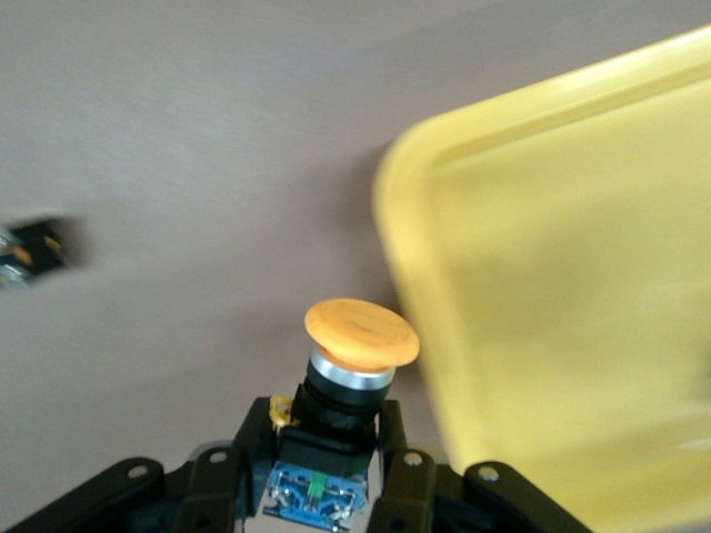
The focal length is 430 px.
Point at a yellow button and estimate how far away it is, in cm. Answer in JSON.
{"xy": [361, 335], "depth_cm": 13.2}
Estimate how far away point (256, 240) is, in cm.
22.9
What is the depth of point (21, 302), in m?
0.24
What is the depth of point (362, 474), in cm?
14.6
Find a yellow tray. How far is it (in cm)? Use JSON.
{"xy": [544, 208], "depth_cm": 22.7}
